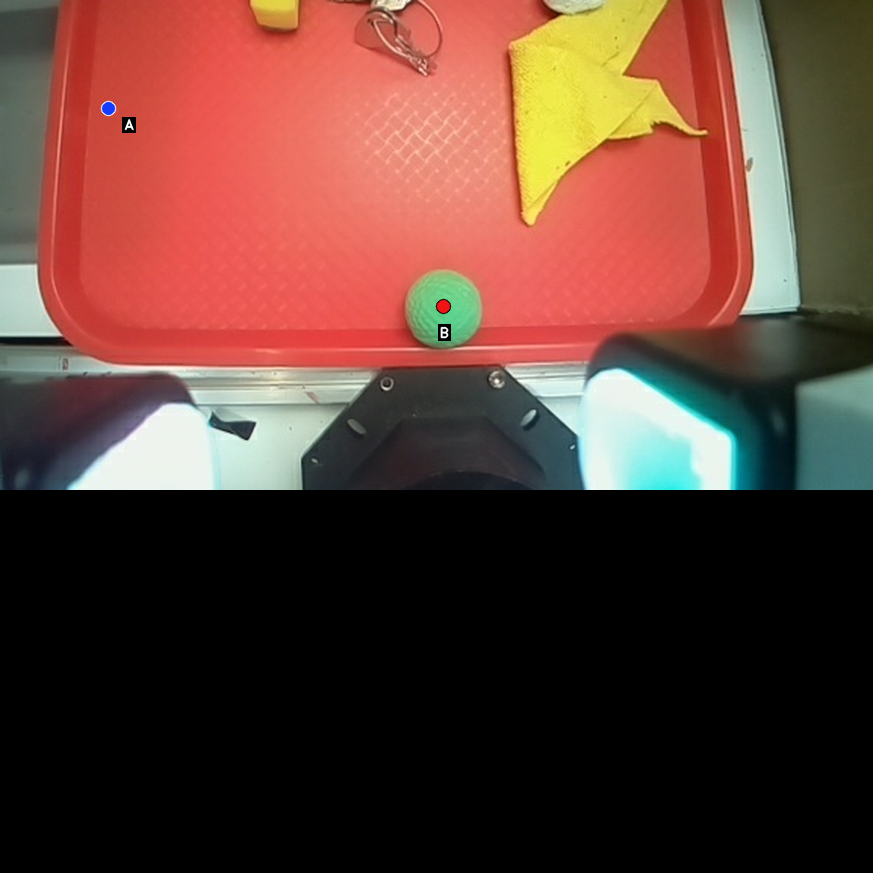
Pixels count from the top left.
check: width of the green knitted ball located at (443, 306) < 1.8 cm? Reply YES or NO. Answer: NO.
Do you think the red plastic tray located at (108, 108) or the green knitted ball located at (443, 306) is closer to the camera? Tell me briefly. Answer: The green knitted ball, I think.
